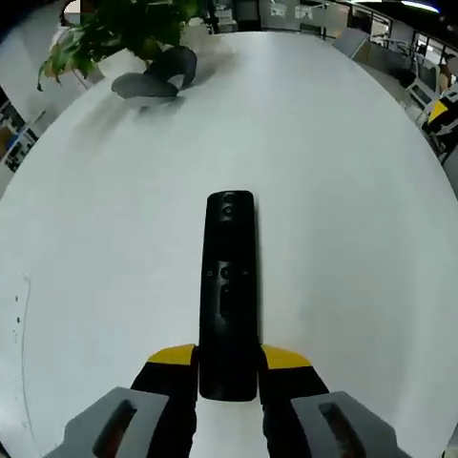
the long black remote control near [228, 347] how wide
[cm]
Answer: A gripper closing on the long black remote control near [228, 347] needs an opening of about 3.4 cm.
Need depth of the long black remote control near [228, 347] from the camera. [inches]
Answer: The long black remote control near [228, 347] lies at roughly 4.1 in from the camera.
